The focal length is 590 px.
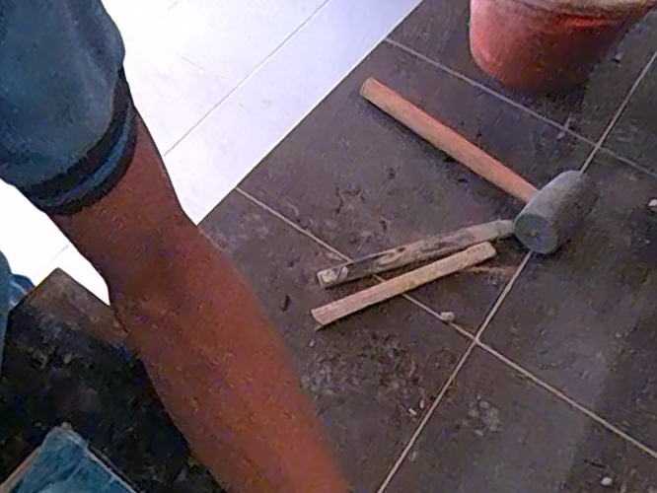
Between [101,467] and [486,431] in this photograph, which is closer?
[101,467]

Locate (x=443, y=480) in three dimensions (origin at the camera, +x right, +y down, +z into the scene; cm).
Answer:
(9.7, 19.7, 49.9)

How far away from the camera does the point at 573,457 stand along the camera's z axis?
0.515m

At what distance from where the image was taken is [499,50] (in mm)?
728

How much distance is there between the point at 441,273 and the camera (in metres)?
0.599

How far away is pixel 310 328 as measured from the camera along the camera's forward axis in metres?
0.563

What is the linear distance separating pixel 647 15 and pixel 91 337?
0.649 meters

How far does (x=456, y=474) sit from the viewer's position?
0.503 m

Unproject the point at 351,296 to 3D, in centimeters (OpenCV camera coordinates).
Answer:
(2.3, 4.9, 57.9)

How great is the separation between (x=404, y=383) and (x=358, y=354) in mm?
50

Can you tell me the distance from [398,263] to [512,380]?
154mm

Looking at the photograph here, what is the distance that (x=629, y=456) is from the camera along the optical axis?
1.711 feet

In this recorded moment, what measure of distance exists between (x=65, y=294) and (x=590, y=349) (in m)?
0.477

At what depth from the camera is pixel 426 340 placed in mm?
566

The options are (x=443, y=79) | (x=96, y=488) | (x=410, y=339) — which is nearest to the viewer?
(x=96, y=488)

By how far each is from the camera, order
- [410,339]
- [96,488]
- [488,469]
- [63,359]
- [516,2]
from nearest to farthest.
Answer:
[96,488], [63,359], [488,469], [410,339], [516,2]

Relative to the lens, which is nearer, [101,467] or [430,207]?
[101,467]

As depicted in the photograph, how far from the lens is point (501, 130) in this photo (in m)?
0.788

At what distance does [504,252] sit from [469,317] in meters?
0.088

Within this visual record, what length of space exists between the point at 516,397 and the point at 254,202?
32.8cm

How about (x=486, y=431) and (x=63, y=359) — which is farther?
(x=486, y=431)

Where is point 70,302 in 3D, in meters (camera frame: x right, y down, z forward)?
(-0.197, 0.043, 0.454)

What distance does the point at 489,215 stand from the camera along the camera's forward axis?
637mm
